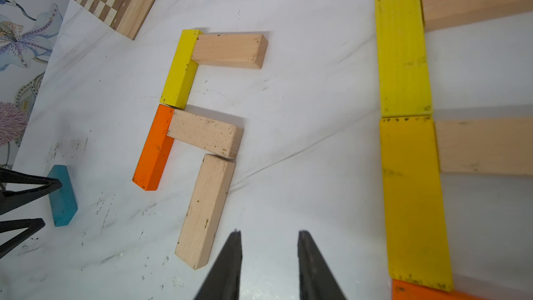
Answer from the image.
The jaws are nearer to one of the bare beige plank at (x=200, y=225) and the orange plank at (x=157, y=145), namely the bare beige plank.
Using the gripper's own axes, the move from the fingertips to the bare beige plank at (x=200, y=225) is 6.1 cm left, 7.3 cm down and 7.1 cm forward.
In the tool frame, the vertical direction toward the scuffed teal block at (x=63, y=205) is down.
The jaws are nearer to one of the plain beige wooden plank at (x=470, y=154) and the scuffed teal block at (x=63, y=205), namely the plain beige wooden plank.
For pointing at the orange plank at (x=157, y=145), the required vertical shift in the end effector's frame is down.
